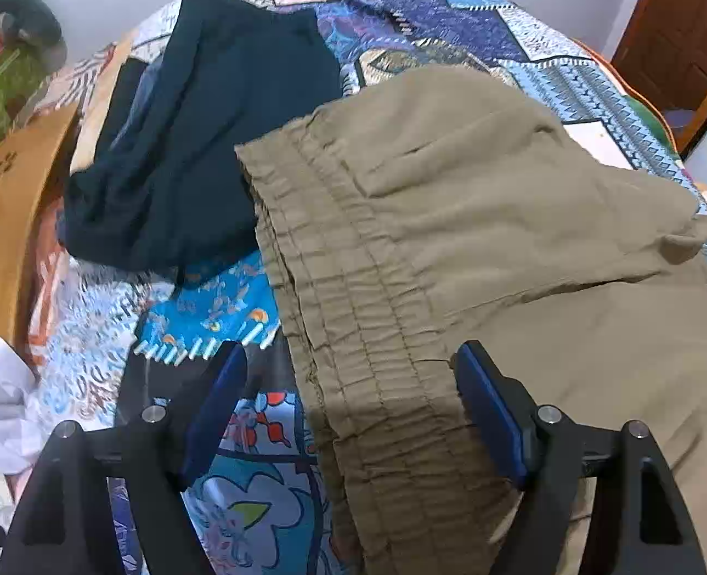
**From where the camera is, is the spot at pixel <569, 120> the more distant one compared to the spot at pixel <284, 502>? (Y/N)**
Y.

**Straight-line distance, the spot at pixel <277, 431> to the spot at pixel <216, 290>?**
0.164 m.

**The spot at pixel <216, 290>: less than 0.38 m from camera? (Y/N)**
Y.

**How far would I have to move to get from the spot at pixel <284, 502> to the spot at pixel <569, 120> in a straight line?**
0.468 m.

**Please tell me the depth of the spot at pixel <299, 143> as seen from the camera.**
0.193 m.

